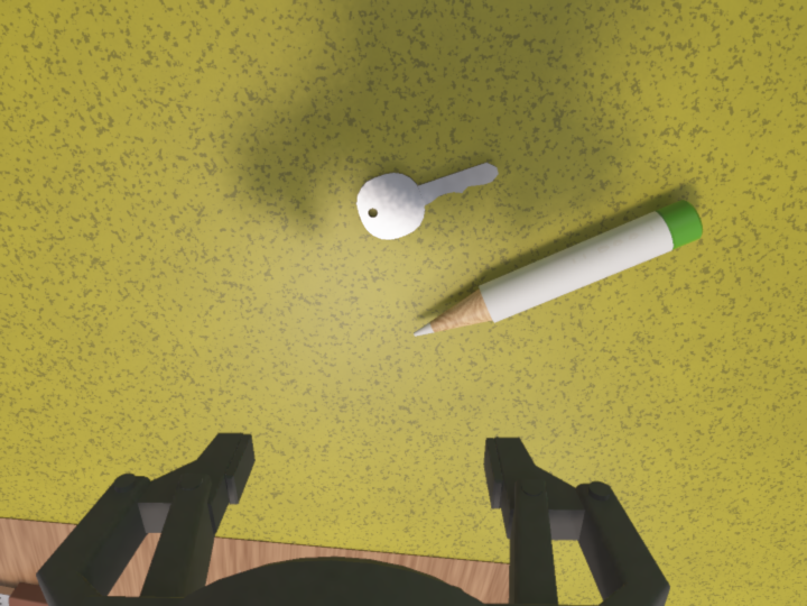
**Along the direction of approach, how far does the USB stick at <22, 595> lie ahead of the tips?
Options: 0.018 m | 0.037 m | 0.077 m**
0.077 m

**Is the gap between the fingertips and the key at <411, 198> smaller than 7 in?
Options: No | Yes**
Yes

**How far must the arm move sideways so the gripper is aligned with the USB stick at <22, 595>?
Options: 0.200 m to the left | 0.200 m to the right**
0.200 m to the left

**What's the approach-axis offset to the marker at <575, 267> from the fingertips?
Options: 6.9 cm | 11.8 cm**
6.9 cm

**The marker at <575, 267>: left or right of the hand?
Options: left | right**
right

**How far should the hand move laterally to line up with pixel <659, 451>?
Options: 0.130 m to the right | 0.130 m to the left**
0.130 m to the right

